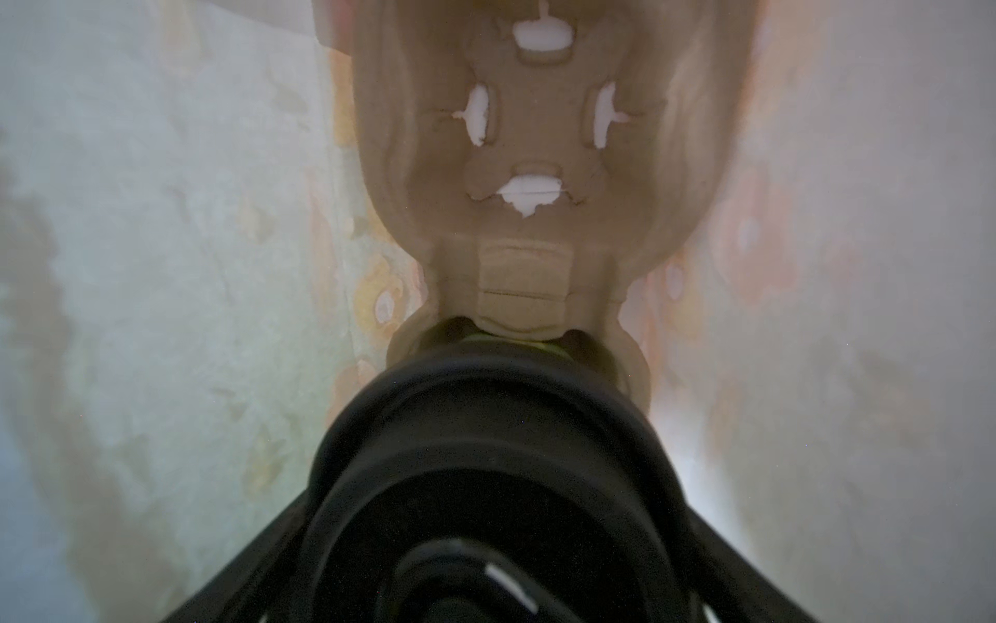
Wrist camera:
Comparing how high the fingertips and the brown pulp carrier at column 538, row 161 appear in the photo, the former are lower.
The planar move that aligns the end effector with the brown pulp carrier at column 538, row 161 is 2.1cm to the right and 7.2cm up.
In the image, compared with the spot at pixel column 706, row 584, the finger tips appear higher.
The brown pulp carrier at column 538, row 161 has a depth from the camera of 12.2cm.
